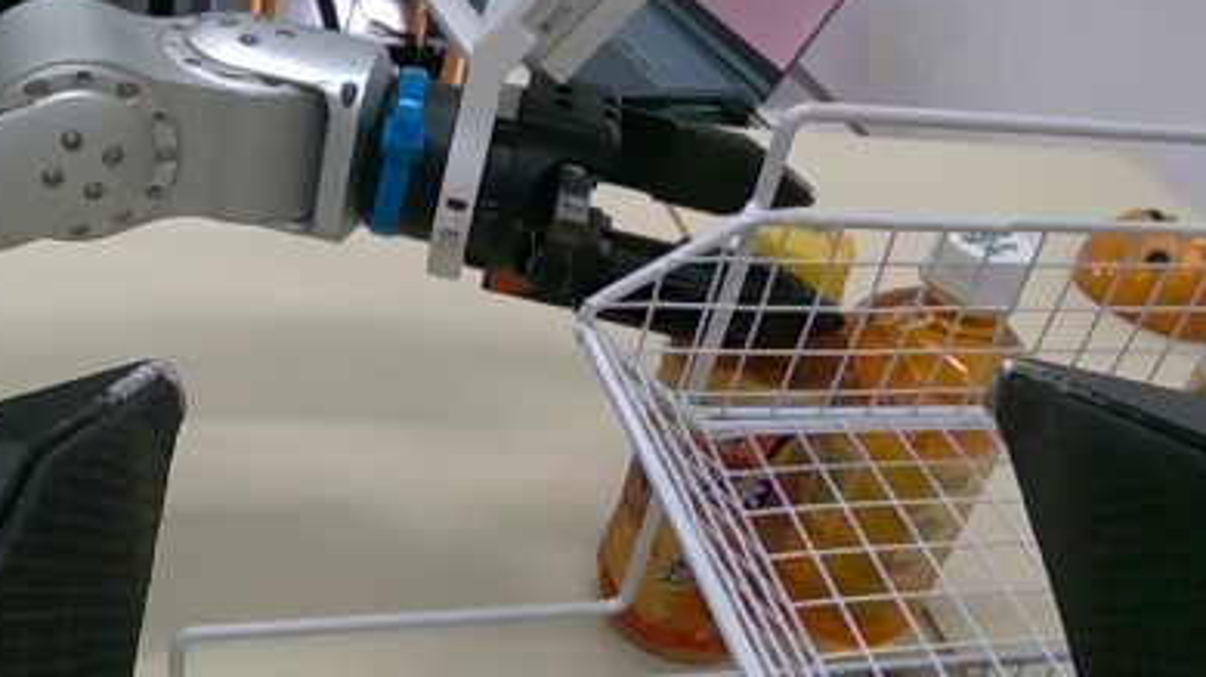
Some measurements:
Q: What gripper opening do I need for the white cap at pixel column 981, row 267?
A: Approximately 3.2cm
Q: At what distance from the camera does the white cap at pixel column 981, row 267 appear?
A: Approximately 35.3cm
